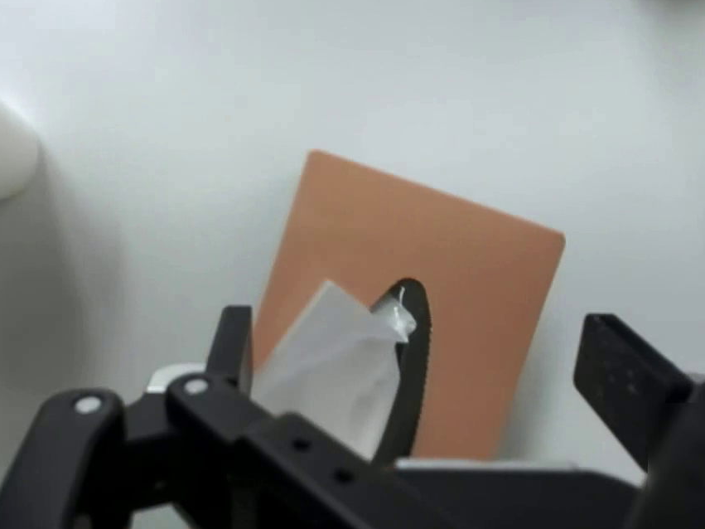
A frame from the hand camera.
Find the distance between the surface at (304, 494) and the camera.
[A] 3.3 cm
[B] 8.1 cm
[C] 5.2 cm
-> B
Which is at a greater distance from the camera, the surface at (654, 4) or the surface at (640, 520)?
[A] the surface at (654, 4)
[B] the surface at (640, 520)
-> A
How far apart, point to point, are the surface at (654, 4) and the surface at (170, 141)?
[A] 54.2 cm
[B] 94.7 cm
[C] 31.0 cm
-> C
Between the surface at (136, 412) and the surface at (640, 520), what's the distance?
[A] 5.9 cm
[B] 8.4 cm
-> B
What depth does the camera see the surface at (423, 271) at?
[A] 7.8 cm
[B] 4.3 cm
[C] 14.1 cm
[D] 25.6 cm
-> D
From this vantage point, how far off is the surface at (170, 141)?
[A] 69.4 cm
[B] 18.6 cm
[C] 36.0 cm
[D] 133.9 cm
-> C
How far away from the viewer does the surface at (128, 119) sit?
[A] 20.9 cm
[B] 60.6 cm
[C] 12.3 cm
[D] 35.6 cm
-> D
How far does the camera sit from the surface at (136, 412)?
[A] 11.2 cm
[B] 5.5 cm
[C] 23.0 cm
-> A
